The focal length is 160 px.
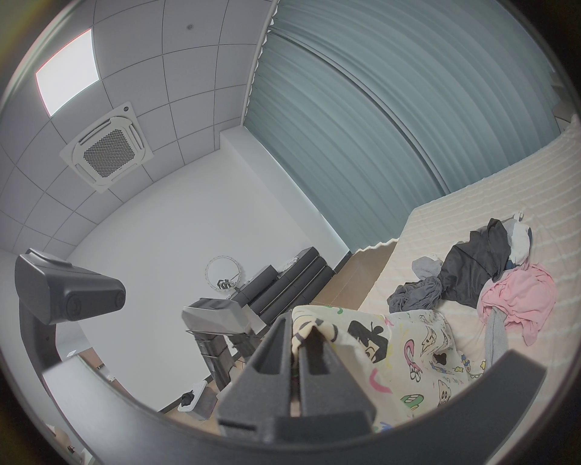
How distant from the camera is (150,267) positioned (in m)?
1.750

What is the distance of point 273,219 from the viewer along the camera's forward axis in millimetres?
2521

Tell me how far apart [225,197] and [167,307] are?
6.082 feet

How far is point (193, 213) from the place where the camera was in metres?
2.139

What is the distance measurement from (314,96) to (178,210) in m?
2.381

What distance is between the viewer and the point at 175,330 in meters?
1.653

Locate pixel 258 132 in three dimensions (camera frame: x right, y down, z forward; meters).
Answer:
(-0.517, -1.630, 2.256)

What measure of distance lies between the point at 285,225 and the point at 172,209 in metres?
1.805

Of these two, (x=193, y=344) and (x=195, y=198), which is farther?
(x=195, y=198)

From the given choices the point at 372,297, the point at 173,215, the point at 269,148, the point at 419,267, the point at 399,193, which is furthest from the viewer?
the point at 269,148

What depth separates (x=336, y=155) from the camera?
5.292 feet

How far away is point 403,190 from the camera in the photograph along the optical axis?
129.3 centimetres

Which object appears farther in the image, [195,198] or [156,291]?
[195,198]

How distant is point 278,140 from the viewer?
2092 mm

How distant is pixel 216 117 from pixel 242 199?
1.357 metres

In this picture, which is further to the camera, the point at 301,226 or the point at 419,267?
the point at 301,226

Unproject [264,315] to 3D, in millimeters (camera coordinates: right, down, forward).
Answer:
(-326, 1027, 1788)

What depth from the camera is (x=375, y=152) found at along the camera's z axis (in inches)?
50.72

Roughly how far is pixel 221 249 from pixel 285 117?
78.93 inches

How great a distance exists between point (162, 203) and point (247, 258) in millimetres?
1630

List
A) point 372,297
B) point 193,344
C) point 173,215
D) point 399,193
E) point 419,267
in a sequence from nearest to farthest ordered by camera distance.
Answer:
point 419,267 → point 372,297 → point 399,193 → point 193,344 → point 173,215

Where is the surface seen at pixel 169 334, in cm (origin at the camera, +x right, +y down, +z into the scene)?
(-170.9, 143.1, 160.7)

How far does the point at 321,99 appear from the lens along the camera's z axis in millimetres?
1295
